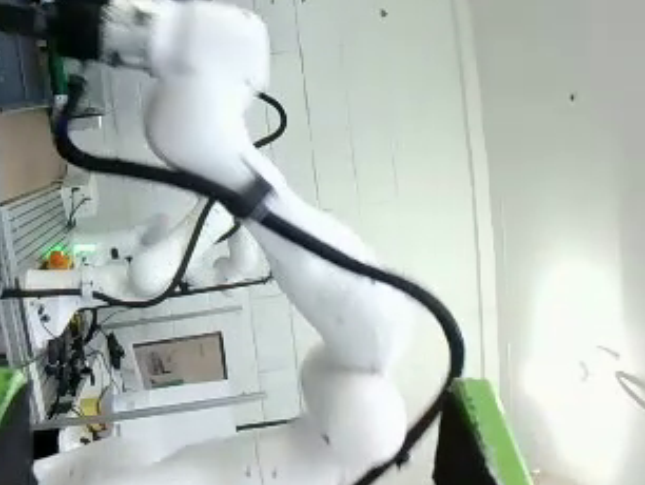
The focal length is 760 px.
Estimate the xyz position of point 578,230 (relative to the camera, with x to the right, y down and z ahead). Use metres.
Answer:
(1.012, -0.037, 2.902)

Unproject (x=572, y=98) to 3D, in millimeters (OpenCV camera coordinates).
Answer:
(960, -529, 2769)

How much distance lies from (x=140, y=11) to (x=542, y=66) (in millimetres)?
2489

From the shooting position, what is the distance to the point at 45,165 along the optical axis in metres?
2.34

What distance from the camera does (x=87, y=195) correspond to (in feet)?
9.14

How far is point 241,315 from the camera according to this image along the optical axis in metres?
3.38

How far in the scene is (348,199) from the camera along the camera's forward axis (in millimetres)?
3747

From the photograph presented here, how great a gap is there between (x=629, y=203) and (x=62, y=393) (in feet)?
6.36

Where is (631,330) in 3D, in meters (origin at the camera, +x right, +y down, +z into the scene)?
(1.114, 0.315, 2.586)

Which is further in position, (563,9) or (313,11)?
(313,11)

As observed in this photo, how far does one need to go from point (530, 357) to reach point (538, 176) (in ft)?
2.85

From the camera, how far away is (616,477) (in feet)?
9.01

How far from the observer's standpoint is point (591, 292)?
9.357ft

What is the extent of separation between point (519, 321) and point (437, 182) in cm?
80.6

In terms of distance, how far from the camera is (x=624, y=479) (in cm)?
268.7

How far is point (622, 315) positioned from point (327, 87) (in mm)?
1788

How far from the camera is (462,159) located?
3832mm

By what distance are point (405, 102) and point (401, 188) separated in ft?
1.40

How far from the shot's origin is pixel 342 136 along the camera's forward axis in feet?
12.14
